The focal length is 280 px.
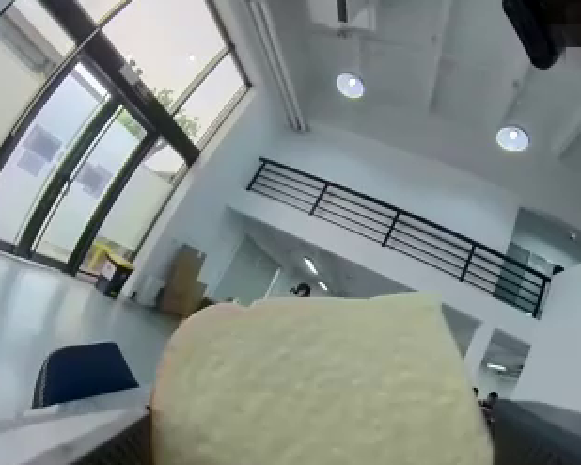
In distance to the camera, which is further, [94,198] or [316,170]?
[316,170]

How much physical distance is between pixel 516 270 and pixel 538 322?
40.71 inches

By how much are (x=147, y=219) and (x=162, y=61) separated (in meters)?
2.427

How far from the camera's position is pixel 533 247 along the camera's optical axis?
521.8cm

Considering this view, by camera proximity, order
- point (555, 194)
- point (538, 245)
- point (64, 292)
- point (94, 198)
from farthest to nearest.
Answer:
point (538, 245) > point (555, 194) > point (94, 198) > point (64, 292)

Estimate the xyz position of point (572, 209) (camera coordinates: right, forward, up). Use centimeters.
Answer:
(551.0, 408.2, 63.4)

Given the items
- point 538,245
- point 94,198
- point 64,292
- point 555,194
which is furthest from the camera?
point 538,245

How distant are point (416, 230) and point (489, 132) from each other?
2854 mm

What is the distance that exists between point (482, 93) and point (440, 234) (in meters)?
2.854

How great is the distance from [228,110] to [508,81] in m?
5.026

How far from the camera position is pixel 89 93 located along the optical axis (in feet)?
9.947

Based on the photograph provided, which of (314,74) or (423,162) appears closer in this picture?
(423,162)

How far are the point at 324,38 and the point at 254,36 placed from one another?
141.5cm

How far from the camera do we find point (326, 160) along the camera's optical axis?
5.836 metres

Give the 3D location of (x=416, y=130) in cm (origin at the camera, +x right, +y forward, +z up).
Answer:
(260.1, 555.5, 220.9)

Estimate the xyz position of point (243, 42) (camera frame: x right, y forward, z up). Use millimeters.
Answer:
(-844, 4469, 3233)

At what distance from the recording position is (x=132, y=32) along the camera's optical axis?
10.222ft

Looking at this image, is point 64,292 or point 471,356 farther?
point 471,356

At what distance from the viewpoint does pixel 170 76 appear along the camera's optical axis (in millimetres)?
3929

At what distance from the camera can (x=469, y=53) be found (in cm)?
398.6

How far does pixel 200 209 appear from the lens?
16.897ft

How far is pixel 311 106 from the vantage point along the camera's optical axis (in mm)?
6504

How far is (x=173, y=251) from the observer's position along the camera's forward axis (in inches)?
191.94
